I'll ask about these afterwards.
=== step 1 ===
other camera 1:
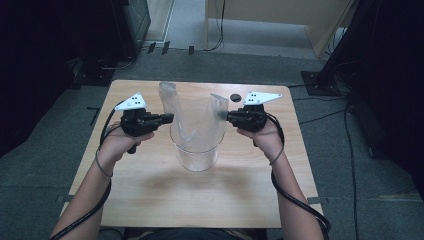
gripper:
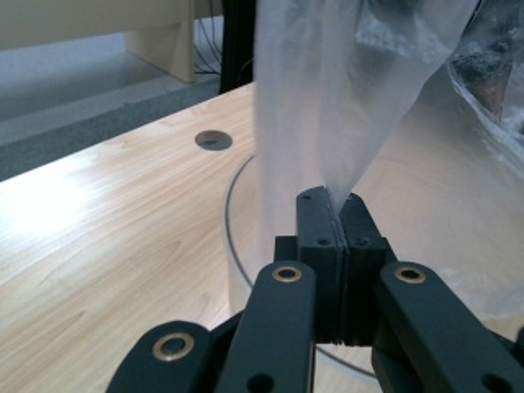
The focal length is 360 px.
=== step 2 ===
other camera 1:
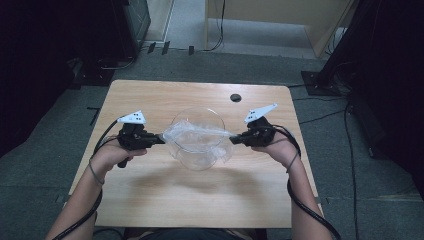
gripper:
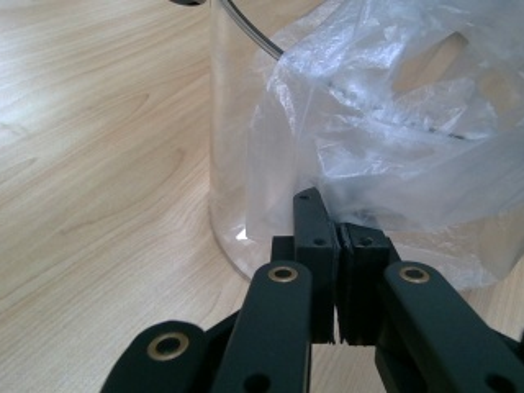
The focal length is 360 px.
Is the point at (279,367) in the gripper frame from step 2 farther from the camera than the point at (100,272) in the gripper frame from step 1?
no
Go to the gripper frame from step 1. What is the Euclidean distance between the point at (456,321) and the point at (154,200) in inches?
around 14.2 inches
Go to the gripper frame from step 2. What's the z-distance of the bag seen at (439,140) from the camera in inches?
around 3.6 inches
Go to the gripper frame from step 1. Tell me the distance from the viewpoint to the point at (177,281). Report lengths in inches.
around 12.5 inches
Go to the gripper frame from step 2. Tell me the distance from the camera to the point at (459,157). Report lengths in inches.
around 3.5 inches
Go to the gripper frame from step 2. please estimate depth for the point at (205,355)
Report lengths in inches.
around 2.3 inches
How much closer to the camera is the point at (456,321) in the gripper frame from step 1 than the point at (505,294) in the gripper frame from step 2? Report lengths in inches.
7.7 inches
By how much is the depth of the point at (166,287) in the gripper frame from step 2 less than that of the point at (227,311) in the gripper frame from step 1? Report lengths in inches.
3.4 inches
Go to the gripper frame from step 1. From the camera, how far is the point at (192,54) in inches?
around 76.2 inches
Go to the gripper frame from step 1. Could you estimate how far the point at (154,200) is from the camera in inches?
around 15.2 inches
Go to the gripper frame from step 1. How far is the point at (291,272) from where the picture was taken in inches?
around 2.9 inches
